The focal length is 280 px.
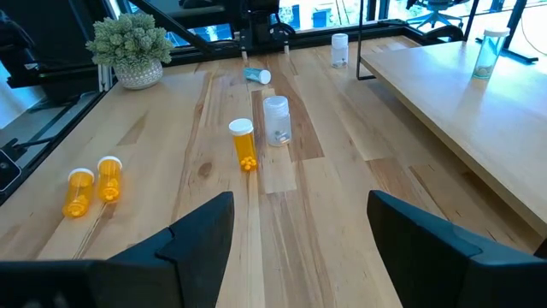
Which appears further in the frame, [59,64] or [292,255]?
[59,64]

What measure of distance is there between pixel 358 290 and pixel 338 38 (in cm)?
49.0

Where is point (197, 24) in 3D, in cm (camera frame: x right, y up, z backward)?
(-29.4, 46.7, -98.9)

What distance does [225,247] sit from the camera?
0.091 meters

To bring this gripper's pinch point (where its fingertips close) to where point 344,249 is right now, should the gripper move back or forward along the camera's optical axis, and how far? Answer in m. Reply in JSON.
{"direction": "forward", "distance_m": 0.136}

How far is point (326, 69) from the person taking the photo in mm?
587

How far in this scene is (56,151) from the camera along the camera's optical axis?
424 millimetres

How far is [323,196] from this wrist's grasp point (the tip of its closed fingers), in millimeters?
195

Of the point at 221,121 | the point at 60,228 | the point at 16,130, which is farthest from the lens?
the point at 16,130

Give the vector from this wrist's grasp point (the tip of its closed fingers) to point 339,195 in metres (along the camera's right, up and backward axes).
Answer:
(0.055, -0.025, -0.188)

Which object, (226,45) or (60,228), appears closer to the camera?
(60,228)

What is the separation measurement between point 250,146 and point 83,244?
0.198m

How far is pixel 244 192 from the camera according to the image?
0.314 meters

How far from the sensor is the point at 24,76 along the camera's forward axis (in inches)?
27.19

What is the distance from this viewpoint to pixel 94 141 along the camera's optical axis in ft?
1.440

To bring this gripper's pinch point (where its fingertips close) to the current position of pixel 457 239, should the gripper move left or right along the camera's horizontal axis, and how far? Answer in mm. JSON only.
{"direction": "right", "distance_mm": 32}

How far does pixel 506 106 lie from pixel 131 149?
498 millimetres

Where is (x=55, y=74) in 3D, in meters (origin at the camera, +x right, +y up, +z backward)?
(-0.565, 0.202, -0.694)

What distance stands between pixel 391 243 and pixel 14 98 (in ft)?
2.873

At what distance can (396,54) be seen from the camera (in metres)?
0.492

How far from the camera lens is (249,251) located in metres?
0.253

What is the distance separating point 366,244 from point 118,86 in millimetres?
627

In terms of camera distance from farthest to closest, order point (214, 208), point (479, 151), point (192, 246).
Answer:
point (479, 151) → point (214, 208) → point (192, 246)

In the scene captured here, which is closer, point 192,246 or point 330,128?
point 192,246

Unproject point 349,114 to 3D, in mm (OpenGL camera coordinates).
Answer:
(110, 63, -430)

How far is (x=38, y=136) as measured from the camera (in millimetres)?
470

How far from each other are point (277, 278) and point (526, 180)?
225mm
